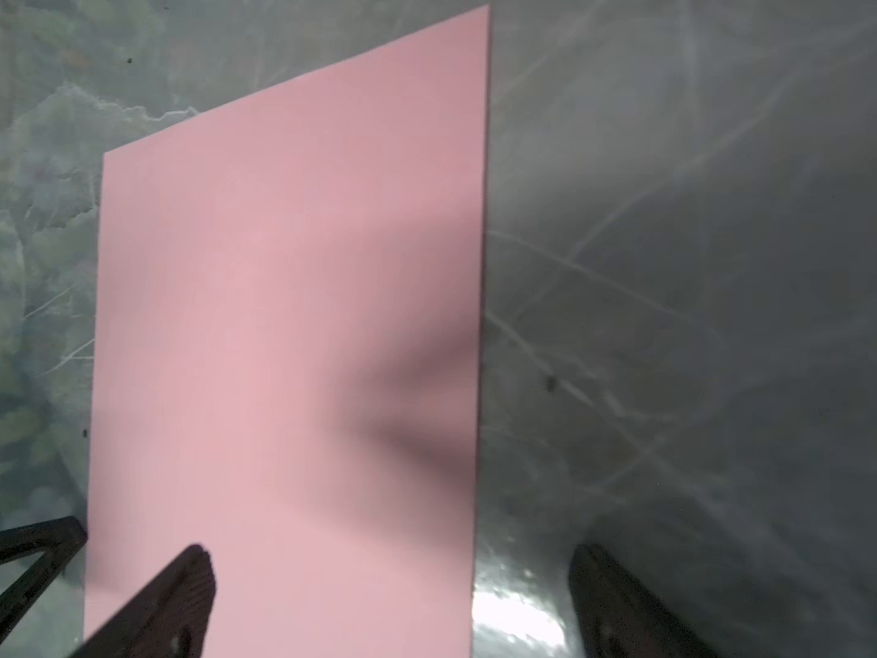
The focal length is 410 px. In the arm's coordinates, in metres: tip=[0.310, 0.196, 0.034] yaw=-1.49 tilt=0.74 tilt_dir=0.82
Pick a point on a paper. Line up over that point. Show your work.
Paper: at (291, 238)
Where the gripper would land: (432, 528)
Gap right in the picture ~ -0.053 m
Gap up in the picture ~ 0.086 m
Picture right, in the arm's axes = (cos(yaw), sin(yaw)) = (cos(-1.49), sin(-1.49)) = (0.081, -0.997)
Picture up, in the arm's axes = (-sin(yaw), cos(yaw)) = (0.997, 0.081)
Move = gap right * picture right + gap up * picture up = -0.053 * (0.081, -0.997) + 0.086 * (0.997, 0.081) = (0.081, 0.060) m
Goal = tip + move = (0.310, 0.196) + (0.081, 0.060) = (0.391, 0.256) m
Length of the move = sqrt(0.081**2 + 0.060**2) = 0.101 m
Lined up before the move (within 0.02 m)? 0.101 >= 0.02, so no
